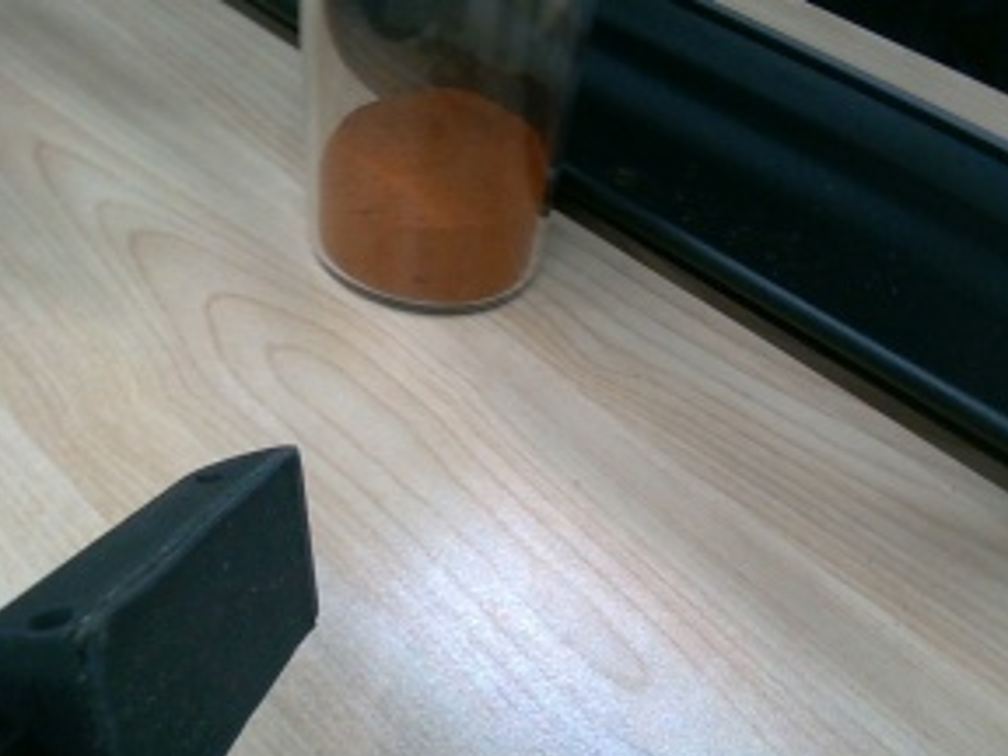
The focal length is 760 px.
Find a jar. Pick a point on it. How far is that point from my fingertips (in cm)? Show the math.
Where the fingertips would meet: pixel (665, 464), depth ~ 11.2 cm
Jar: pixel (439, 75), depth ~ 20.8 cm
Forward = object depth - fingertip depth = 20.8 - 11.2 = 9.6 cm
Right of the fingertips ~ -5.5 cm
Down from the fingertips ~ -10.1 cm
Total distance = sqrt(forward**2 + right**2 + down**2) = sqrt(9.6**2 + (-5.5)**2 + (-10.1)**2) = 15.0 cm
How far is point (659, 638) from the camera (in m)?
0.191
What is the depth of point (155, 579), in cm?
6.3
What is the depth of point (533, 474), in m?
0.218
